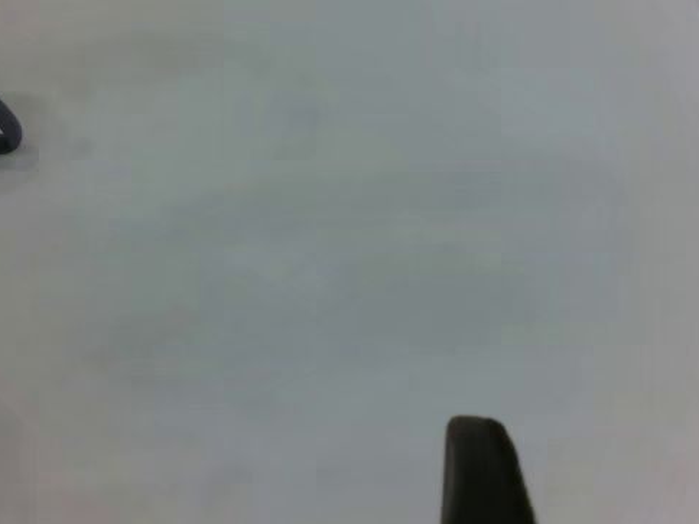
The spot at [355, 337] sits 20.1 in from the camera.
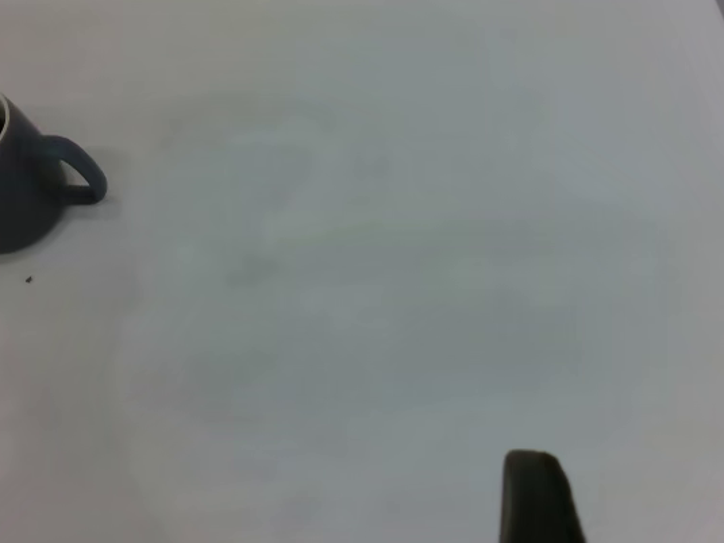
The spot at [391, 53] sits 25.4 in from the camera.
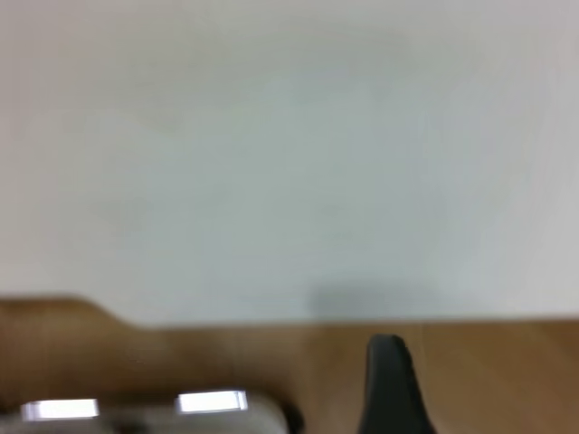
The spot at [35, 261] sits 16.6 in from the camera.
